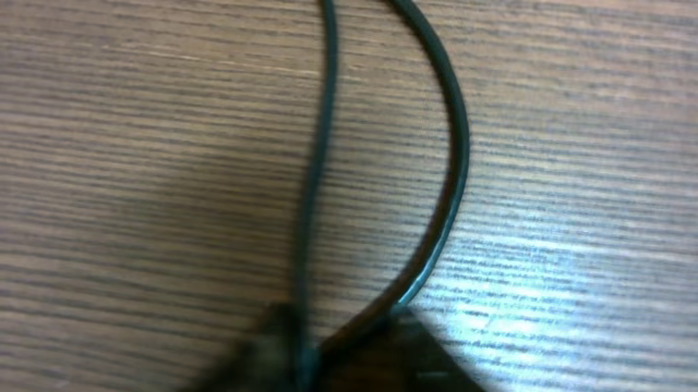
What's the camera depth reading for the surface at (486, 334)? Report lengths in cm. Just the number.

10.4

Checking: how far is the surface at (301, 190) from my camera right now? Report lengths in cm. Just the number.

11.6

Give an estimate of the distance between the surface at (301, 190) and the surface at (408, 289). Report lengths in cm. Just the number.

4.6

the depth at the surface at (251, 248)? Report lengths in cm. Just the number.

11.3

what is distance of the surface at (466, 299) to the camera
Report lengths in cm. Just the number.

10.6

